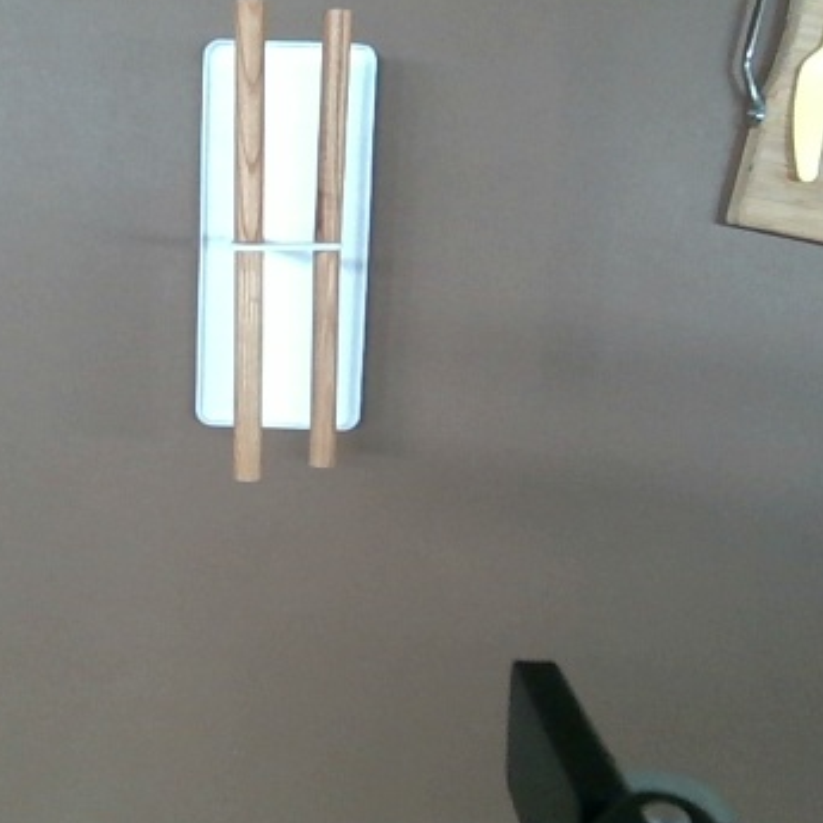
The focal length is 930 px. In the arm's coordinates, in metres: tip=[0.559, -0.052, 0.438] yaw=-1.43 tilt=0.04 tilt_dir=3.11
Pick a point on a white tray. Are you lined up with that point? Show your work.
White tray: at (292, 72)
Going straight down, the gripper lands at: (284, 383)
Error right in the image ≈ 0.008 m
Error up in the image ≈ 0.184 m
Image right, in the arm's axes = (cos(yaw), sin(yaw)) = (cos(-1.43), sin(-1.43)) = (0.140, -0.990)
Image up, in the arm's axes = (-sin(yaw), cos(yaw)) = (0.990, 0.140)
Move = error right × image right + error up × image up = 0.008 × (0.140, -0.990) + 0.184 × (0.990, 0.140) = (0.183, 0.018) m
Target = tip + move = (0.559, -0.052) + (0.183, 0.018) = (0.742, -0.034) m
Length of the move = √(0.183² + 0.018²) = 0.184 m
Lined up (within 0.02 m)? 0.184 ≥ 0.02, so no
